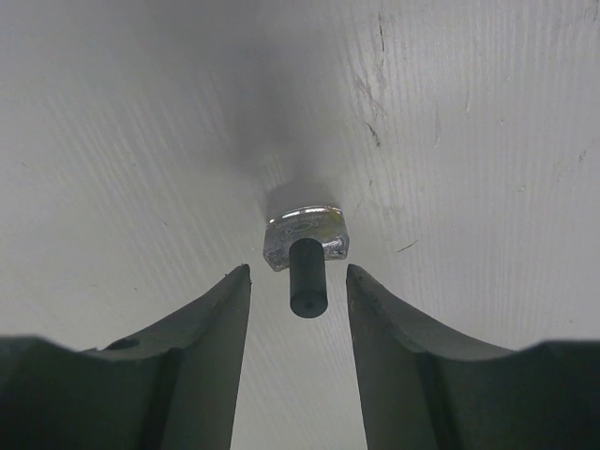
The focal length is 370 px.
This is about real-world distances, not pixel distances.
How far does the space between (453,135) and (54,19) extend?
18.1 cm

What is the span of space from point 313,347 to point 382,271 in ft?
0.244

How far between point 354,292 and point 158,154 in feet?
0.386

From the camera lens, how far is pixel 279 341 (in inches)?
9.61

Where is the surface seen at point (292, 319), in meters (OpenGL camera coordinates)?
(-0.006, -0.057, -0.234)

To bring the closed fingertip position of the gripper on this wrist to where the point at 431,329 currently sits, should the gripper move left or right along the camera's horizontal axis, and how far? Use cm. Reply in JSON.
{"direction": "right", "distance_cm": 3.1}

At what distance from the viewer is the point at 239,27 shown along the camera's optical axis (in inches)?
5.93

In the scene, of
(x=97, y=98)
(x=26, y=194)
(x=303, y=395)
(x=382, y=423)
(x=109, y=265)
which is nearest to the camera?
(x=382, y=423)

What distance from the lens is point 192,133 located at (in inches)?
6.78

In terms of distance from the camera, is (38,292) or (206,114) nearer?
(206,114)

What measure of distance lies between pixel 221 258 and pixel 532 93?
0.176 meters

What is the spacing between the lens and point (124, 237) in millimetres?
200

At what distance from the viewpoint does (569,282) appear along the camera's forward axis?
8.86 inches

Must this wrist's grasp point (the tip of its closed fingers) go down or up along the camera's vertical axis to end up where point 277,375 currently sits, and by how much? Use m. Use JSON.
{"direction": "down", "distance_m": 0.087}

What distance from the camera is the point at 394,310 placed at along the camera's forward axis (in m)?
0.095

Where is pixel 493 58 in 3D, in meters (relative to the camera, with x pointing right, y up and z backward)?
(0.085, 0.075, -0.159)

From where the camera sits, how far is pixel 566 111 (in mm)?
172

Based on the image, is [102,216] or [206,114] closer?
[206,114]

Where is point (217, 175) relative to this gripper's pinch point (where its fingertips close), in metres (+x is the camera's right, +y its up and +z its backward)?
(-0.040, 0.045, -0.034)

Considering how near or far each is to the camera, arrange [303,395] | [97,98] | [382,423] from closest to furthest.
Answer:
[382,423]
[97,98]
[303,395]

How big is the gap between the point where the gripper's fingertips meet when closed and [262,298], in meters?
0.082

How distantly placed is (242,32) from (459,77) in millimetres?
97

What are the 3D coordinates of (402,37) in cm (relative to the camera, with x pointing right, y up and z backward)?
(4.3, 8.2, -15.4)

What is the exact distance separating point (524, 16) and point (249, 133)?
0.127 meters

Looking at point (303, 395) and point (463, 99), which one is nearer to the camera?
point (463, 99)

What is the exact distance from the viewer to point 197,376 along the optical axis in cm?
7.4

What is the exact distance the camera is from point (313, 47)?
0.155 metres
